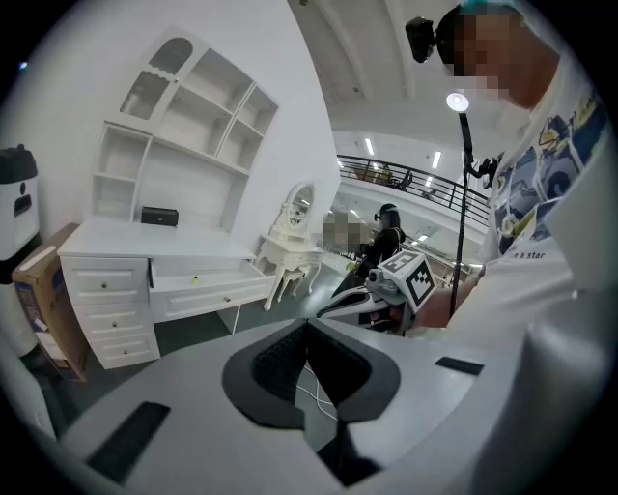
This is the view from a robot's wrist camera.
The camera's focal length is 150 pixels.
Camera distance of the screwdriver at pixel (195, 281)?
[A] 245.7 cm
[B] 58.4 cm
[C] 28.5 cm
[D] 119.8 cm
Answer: B
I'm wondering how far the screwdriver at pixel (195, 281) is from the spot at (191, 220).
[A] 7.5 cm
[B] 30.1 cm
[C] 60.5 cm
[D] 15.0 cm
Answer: C
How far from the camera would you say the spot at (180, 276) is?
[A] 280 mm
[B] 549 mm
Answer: B
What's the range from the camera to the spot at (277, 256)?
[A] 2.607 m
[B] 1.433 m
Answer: B
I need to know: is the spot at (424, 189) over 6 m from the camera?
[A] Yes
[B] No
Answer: B
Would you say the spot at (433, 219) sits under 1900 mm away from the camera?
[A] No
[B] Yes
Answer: A
